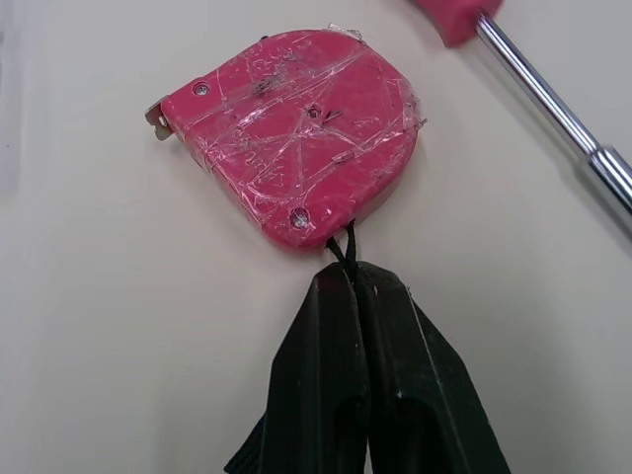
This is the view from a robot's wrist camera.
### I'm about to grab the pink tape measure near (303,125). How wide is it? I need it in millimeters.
Roughly 57 mm.

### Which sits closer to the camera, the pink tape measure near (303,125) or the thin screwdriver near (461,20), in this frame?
The pink tape measure.

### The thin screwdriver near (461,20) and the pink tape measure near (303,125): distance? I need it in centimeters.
Roughly 6.6 cm.

